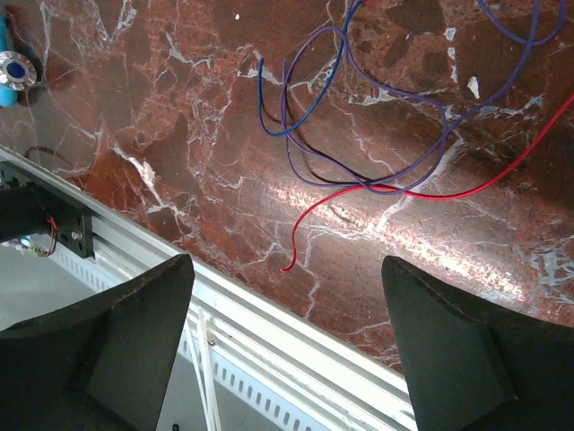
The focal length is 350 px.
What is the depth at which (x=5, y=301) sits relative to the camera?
65.1 cm

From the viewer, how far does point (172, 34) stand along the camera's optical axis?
0.28 meters

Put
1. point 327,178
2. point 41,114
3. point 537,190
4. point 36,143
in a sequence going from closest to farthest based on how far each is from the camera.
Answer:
point 537,190, point 327,178, point 41,114, point 36,143

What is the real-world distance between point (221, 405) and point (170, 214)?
0.692 ft

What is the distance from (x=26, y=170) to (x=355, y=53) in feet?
1.54

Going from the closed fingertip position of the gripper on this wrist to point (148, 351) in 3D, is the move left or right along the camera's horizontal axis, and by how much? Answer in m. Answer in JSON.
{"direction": "left", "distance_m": 0.036}

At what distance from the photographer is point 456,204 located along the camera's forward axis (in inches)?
7.93

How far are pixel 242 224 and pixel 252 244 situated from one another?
1.9 centimetres

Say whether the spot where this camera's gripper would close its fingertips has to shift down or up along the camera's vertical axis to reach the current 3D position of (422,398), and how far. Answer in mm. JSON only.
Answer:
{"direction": "down", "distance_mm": 36}

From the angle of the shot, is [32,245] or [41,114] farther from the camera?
[32,245]

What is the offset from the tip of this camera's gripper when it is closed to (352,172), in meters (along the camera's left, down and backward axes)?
(-0.047, -0.048, -0.080)

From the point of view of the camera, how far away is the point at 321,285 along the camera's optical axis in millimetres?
267

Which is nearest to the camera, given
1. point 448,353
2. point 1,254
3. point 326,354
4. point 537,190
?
point 448,353

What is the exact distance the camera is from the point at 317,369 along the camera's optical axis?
29.1 centimetres

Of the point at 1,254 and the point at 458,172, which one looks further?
the point at 1,254

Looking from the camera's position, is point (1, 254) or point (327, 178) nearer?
point (327, 178)

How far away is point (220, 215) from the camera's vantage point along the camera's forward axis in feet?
0.99

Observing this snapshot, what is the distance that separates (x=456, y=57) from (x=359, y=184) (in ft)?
0.29

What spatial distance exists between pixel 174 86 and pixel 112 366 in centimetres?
25.7

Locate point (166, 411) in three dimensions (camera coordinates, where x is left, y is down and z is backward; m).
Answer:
(0.155, 0.243, -0.439)

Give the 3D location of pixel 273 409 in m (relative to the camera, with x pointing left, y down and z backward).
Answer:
(0.015, 0.182, -0.332)

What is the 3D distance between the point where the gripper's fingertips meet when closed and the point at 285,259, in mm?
131

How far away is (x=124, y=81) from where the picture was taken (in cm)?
32.0

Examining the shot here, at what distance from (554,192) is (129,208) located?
0.36 metres

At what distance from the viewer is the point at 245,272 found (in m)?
0.31

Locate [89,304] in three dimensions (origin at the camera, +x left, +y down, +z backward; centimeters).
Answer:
(5.2, 2.2, -9.0)

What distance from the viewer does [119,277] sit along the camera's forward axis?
1.351ft
